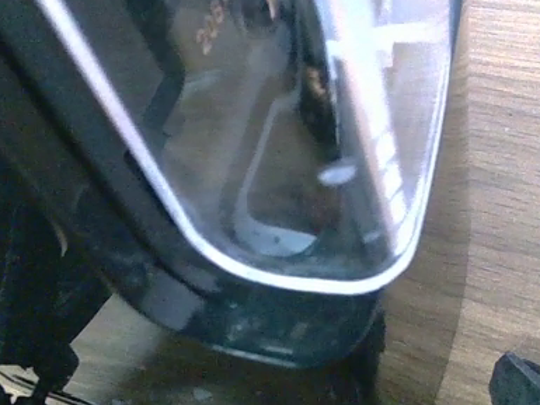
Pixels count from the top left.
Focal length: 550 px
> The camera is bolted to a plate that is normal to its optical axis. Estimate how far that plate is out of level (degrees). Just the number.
32
